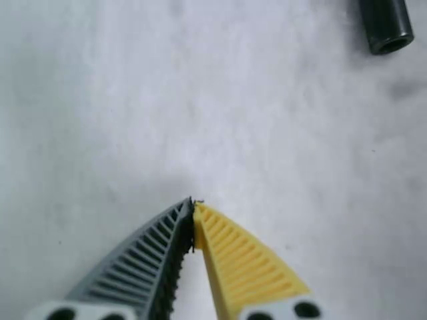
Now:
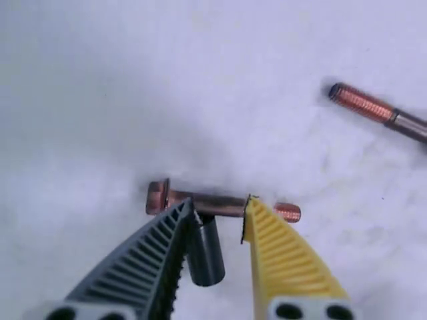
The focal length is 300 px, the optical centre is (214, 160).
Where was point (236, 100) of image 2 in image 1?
out of view
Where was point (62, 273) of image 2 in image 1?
[219, 63]
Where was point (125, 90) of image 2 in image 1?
out of view
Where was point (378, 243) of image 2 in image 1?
out of view
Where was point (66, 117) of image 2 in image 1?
out of view
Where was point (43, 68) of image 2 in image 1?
out of view
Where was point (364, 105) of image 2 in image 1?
out of view
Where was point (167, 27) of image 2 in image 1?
out of view
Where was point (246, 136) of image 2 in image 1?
out of view
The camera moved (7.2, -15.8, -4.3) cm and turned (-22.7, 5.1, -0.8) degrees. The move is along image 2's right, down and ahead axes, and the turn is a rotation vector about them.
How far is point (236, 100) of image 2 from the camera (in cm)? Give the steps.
In image 1: out of view, so can't triangulate
Depth ≈ 13.5 cm
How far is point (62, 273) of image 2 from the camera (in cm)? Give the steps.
In image 1: (219, 63)
Lens distortion: small
Without the rotation = (219, 63) rotated by (22.7, -5.1, 0.8) degrees = (192, -98)
Disparity in y = -98 - 273 = -371 px
Pixels from centre = -98 - 160 = -258 px
Depth = (focal length · move down - pixels from centre · move ahead) / disparity = (300 · (-15.8) - (-258) · (-4.3)) / (-371) = (-4740 - 1109.4) / (-371) = -5849.4 / (-371) = 15.8 cm
